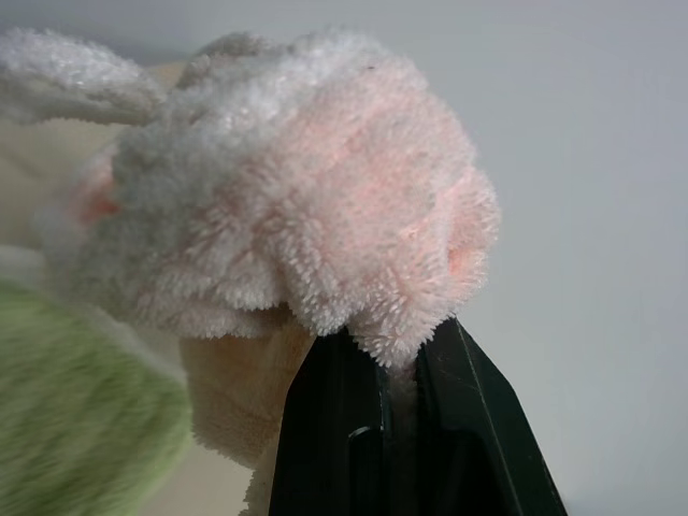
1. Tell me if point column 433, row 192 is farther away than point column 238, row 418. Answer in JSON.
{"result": false}
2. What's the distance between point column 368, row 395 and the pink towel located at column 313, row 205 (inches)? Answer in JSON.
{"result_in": 1.1}
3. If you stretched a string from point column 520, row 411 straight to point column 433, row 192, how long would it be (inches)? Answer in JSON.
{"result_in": 1.4}
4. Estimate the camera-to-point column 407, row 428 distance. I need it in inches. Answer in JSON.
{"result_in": 2.6}
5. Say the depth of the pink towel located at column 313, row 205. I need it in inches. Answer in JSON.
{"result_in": 2.3}
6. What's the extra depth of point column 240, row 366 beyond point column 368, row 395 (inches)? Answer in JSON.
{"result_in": 1.7}
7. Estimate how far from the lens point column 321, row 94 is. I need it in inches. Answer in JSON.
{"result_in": 2.5}
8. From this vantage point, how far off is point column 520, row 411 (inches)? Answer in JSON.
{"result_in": 2.5}
